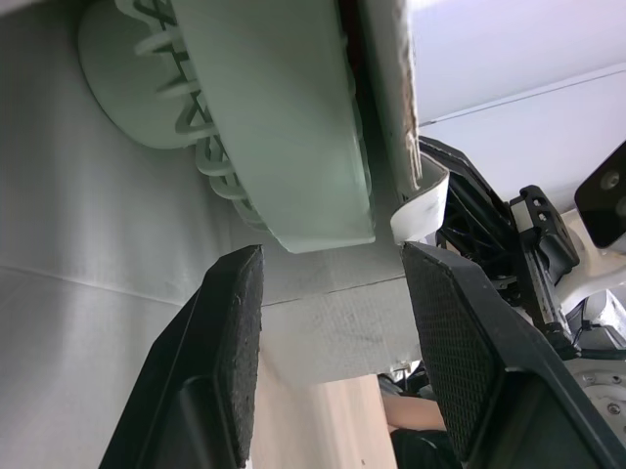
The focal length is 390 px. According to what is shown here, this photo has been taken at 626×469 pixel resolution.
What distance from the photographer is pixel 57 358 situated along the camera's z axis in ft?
0.263

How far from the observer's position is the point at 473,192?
0.535ft

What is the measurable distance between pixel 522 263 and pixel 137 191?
15.9cm

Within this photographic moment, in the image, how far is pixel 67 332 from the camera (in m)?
0.084

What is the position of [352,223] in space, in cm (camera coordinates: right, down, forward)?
(0.9, -0.3, 9.2)

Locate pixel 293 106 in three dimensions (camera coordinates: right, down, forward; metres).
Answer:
(-0.004, -0.023, 0.069)

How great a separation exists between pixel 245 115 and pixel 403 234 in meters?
0.054

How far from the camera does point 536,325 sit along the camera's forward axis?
6.53 inches

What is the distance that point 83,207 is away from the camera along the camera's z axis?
0.310ft

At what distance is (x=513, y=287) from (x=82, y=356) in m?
0.171

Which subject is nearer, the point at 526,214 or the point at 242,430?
the point at 242,430

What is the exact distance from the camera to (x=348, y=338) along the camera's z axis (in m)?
0.163

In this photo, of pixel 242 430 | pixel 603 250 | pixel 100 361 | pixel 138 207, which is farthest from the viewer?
pixel 603 250

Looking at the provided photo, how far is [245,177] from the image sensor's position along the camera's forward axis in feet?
0.248

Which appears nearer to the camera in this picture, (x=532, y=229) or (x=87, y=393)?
(x=87, y=393)

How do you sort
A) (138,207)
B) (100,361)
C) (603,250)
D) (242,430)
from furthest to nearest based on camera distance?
(603,250) > (138,207) > (100,361) > (242,430)

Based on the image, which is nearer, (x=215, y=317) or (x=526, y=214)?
(x=215, y=317)

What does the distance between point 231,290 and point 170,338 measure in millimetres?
14

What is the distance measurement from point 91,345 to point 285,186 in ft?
0.191

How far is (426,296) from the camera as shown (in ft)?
0.281

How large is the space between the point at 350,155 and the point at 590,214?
14.4 cm

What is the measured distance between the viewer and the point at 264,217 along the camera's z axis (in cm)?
8.4

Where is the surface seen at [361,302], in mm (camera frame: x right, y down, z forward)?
(19, 26, 152)
